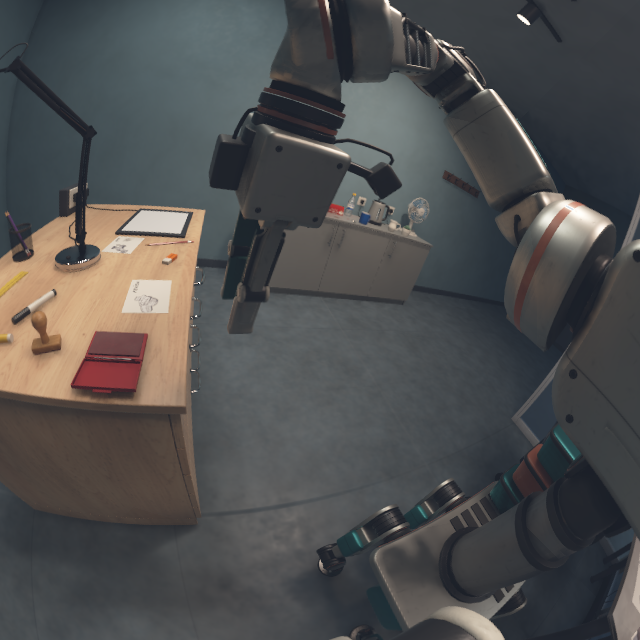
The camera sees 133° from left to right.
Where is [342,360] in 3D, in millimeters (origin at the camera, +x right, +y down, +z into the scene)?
(148, 267, 1804)

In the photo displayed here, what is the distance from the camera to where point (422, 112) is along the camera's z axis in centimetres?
207.6

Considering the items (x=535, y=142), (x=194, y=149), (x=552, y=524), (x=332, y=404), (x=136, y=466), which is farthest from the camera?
(x=535, y=142)

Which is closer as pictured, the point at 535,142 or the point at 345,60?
the point at 345,60

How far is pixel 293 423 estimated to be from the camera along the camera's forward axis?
4.173ft

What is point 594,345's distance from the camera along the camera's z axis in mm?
192

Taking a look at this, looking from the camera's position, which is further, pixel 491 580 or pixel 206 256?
pixel 206 256

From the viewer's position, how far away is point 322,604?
1.919 ft

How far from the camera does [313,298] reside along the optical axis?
7.974ft

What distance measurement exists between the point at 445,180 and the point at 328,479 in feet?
10.093

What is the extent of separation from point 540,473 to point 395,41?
2.499ft

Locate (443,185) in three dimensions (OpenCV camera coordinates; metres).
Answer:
(1.395, -1.519, 2.656)

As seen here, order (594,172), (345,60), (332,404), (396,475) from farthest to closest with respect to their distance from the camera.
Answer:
(594,172)
(332,404)
(396,475)
(345,60)

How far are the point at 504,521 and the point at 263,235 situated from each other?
565mm

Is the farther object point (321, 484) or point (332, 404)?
point (332, 404)

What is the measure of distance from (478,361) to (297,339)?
1772 mm

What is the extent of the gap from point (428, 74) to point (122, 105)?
2367mm

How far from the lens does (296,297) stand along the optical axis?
2357 mm

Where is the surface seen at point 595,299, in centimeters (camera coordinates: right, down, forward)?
(29.8, -2.2, 19.2)

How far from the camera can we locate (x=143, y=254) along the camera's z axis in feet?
2.280

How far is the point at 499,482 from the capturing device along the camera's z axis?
1.672 ft

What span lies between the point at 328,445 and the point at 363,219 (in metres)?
1.755

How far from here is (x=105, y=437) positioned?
355mm
